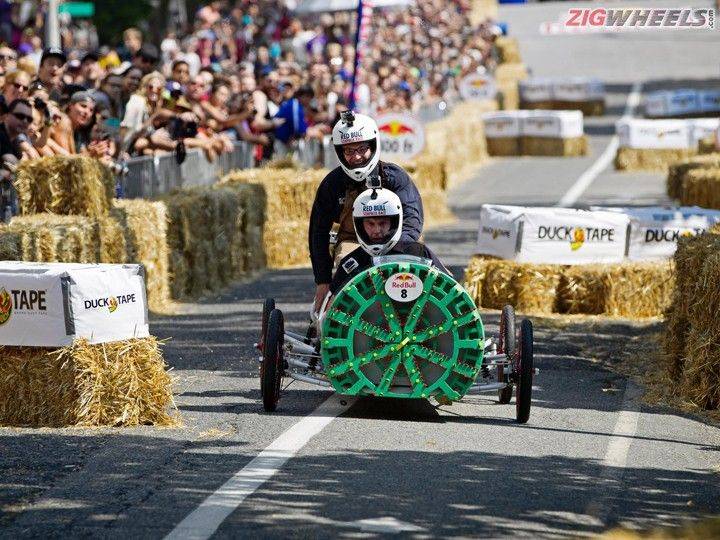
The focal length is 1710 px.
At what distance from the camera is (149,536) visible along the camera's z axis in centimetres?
737

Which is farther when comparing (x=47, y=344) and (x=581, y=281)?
(x=581, y=281)

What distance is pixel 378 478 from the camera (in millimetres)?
8688

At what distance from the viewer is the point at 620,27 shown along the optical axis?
10.3m

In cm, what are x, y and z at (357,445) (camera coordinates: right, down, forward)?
(-1, 98, 962)

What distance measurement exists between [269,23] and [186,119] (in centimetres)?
2293

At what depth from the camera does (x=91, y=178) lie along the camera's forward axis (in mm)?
14625

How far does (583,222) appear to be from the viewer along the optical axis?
16.5 metres

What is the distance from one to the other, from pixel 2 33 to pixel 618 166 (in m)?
13.2

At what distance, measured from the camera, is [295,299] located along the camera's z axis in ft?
57.1

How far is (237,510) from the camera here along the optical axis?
7.86 meters

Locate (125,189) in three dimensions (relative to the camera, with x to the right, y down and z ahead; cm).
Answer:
(-236, -81, 1725)

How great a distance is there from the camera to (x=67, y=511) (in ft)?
25.6

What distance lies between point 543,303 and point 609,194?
15433 millimetres

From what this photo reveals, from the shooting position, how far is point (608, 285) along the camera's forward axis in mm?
16109

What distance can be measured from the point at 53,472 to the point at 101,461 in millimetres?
381

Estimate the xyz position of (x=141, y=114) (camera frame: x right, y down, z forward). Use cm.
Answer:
(-235, -167, 1842)

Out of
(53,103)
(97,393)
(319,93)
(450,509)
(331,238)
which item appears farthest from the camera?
(319,93)

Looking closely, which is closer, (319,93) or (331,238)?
(331,238)

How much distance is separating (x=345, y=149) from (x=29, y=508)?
4375 millimetres

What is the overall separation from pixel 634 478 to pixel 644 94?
154ft

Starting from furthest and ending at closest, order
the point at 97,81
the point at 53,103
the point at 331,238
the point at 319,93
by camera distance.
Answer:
1. the point at 319,93
2. the point at 97,81
3. the point at 53,103
4. the point at 331,238

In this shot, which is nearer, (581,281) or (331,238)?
(331,238)
